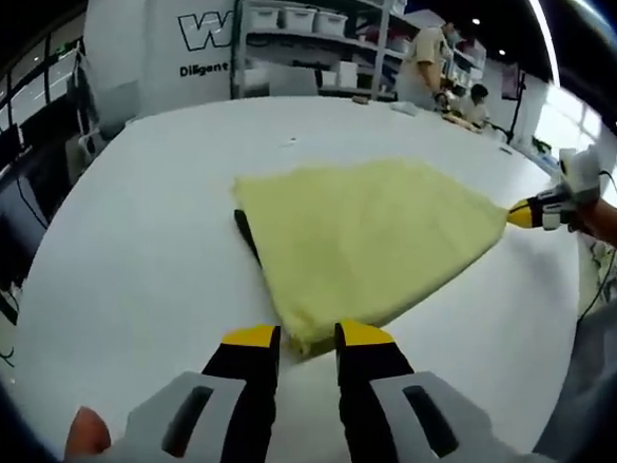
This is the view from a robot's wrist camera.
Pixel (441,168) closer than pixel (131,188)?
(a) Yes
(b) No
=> (b)
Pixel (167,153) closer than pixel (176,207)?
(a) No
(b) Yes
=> (a)
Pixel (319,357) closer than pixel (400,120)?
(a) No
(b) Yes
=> (b)
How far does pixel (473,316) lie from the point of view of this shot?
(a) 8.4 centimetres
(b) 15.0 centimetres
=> (b)
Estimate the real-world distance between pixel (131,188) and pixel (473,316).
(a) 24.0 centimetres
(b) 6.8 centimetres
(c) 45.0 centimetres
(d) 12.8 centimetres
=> (c)
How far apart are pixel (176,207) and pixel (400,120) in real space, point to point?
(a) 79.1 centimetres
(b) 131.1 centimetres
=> (a)
